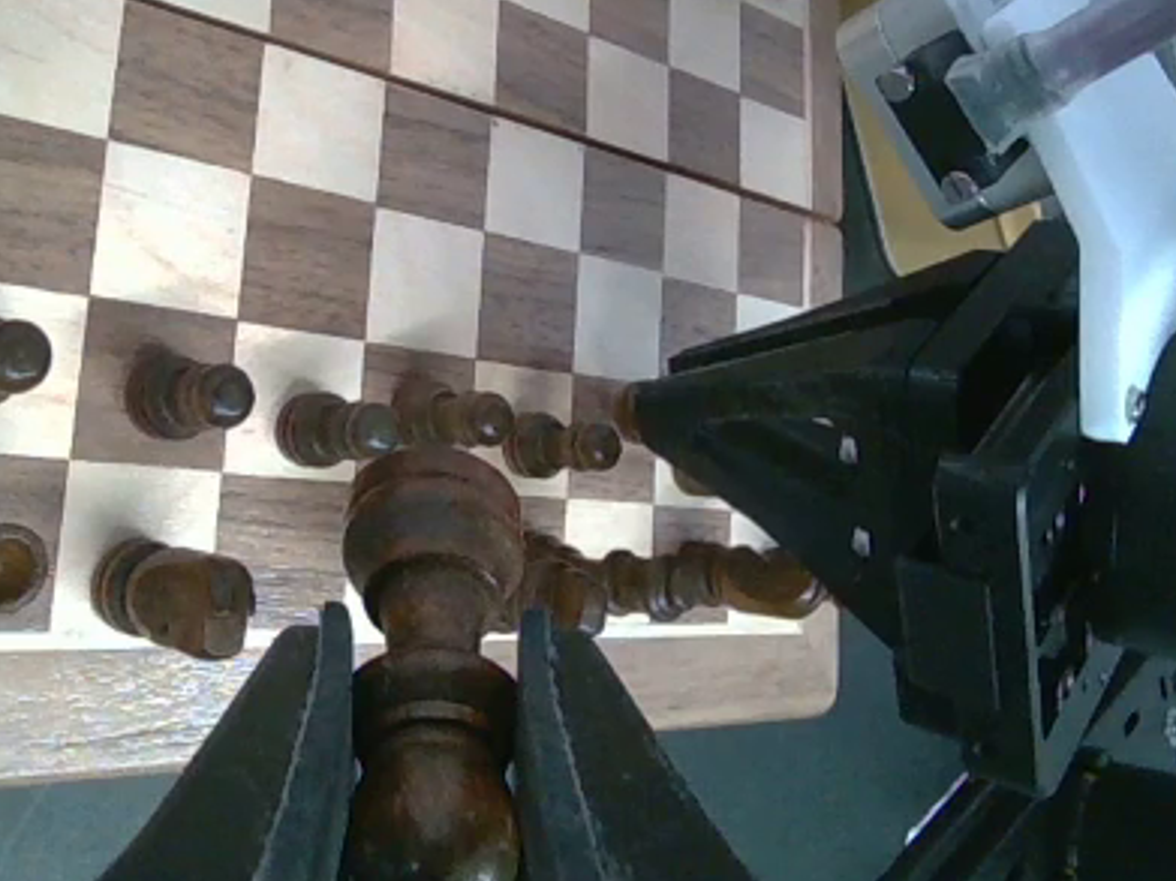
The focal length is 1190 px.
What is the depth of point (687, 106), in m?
0.324
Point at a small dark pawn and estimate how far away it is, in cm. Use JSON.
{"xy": [175, 395], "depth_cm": 20.6}
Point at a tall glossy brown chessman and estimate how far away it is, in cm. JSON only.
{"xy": [169, 596], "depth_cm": 19.0}
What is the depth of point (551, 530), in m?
0.279
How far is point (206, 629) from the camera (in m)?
0.184
